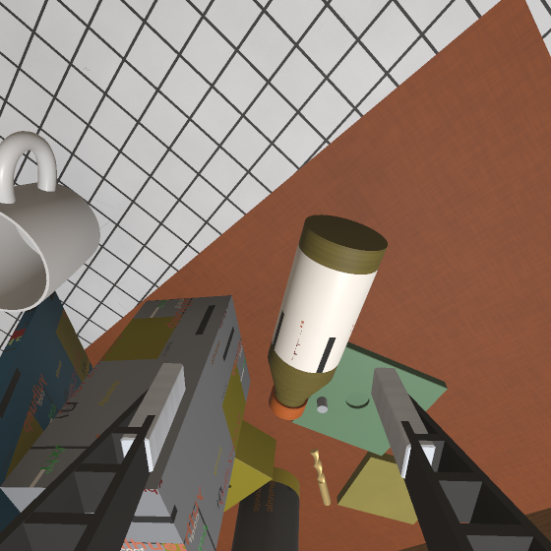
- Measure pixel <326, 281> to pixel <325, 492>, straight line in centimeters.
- 28 centimeters
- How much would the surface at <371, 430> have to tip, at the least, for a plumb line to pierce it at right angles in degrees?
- 0°
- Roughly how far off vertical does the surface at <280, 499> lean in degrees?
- 0°
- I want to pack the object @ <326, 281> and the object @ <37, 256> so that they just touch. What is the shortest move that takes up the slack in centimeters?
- 14 centimeters
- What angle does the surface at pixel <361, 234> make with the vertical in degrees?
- 0°
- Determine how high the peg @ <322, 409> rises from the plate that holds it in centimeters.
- 1 centimeter
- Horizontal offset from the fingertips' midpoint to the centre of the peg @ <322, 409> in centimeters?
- 14 centimeters
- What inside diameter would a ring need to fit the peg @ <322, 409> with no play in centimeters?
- 1 centimeter
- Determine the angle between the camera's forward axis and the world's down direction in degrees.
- 28°
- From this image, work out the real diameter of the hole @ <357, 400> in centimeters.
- 2 centimeters
